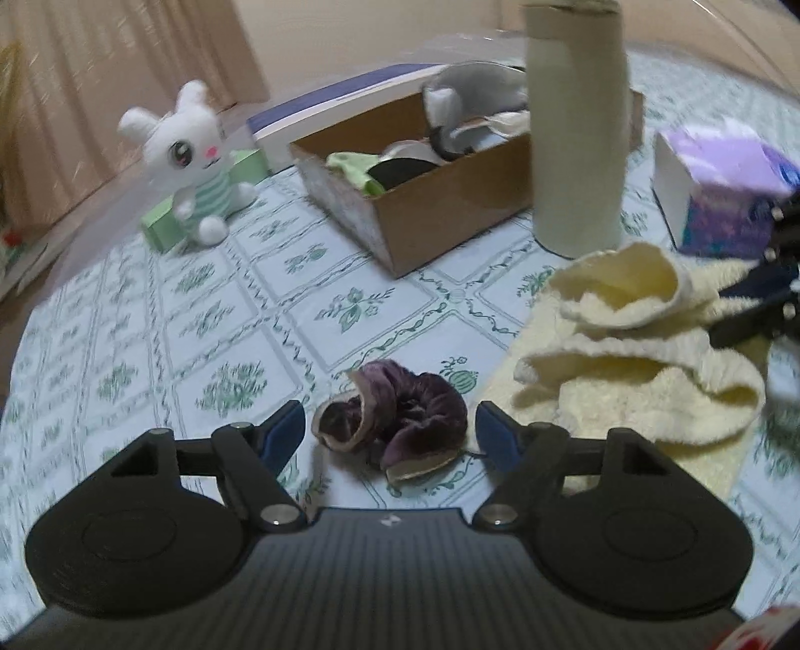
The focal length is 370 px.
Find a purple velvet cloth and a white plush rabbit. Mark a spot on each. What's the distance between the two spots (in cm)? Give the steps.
Purple velvet cloth: pixel (418, 414), depth ≈ 14.5 cm
White plush rabbit: pixel (181, 143), depth ≈ 31.0 cm
Offset across the image ≈ 31.3 cm
Depth offset = 31.0 - 14.5 = 16.5 cm
Distance = √(offset across the image² + depth offset²) = √(31.3² + 16.5²) = 35.4 cm
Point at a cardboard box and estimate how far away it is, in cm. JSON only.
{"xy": [406, 226], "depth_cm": 23.4}
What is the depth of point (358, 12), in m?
1.068
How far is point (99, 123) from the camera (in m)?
1.232
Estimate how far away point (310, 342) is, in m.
0.231
